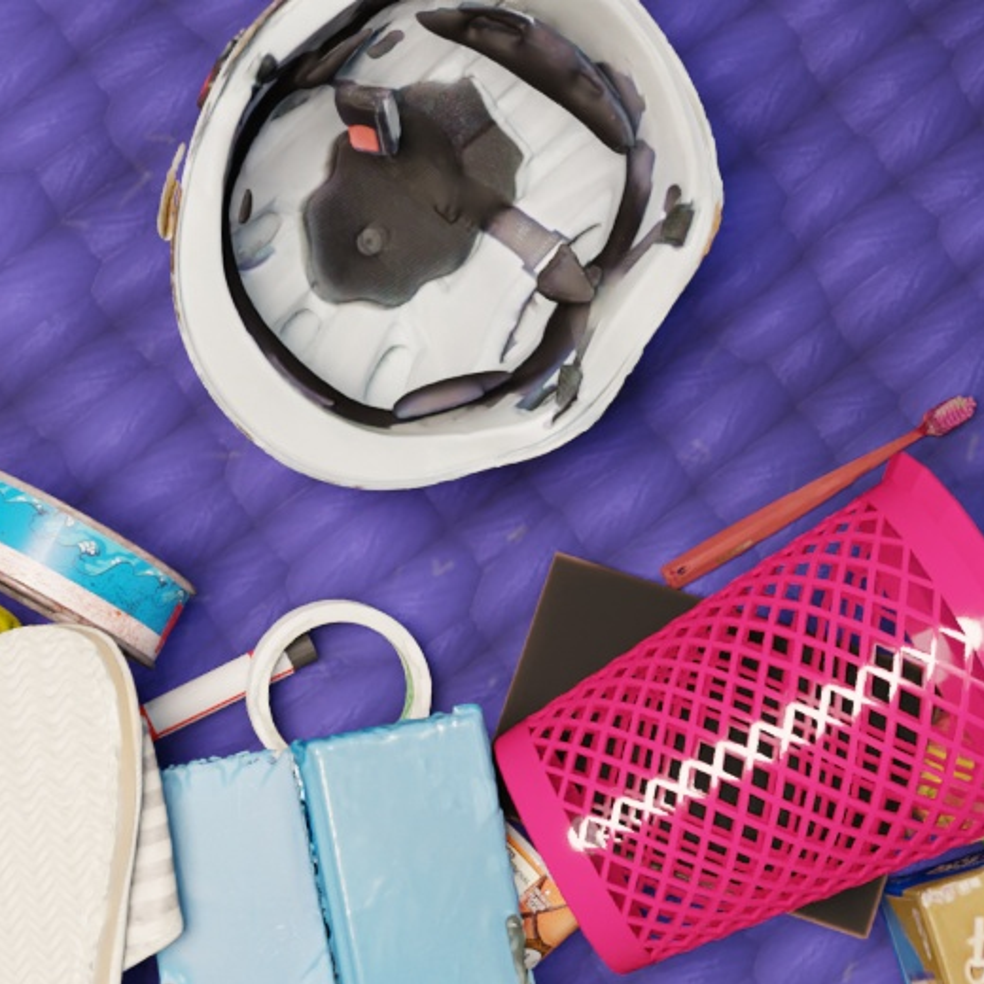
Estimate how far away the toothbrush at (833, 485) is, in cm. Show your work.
Edge pixels: (664, 581), (975, 401)
Actual span parallel to the image plane ≈ 19.0 cm
Span in the image = √((975 − 664)² + (581 − 401)²) = 359 px
Focal length ≈ 1740 px
Depth = focal length × actual span ÷ span in the image = 1740 × 19.0 ÷ 359 = 92.1 cm
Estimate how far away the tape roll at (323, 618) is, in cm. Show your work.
Edge pixels: (245, 686), (432, 685)
Actual span parallel to the image plane ≈ 9.5 cm
Span in the image = √((432 − 245)² + (686 − 685)²) = 187 px
Depth = focal length × actual span ÷ span in the image = 1740 × 9.5 ÷ 187 = 88.4 cm
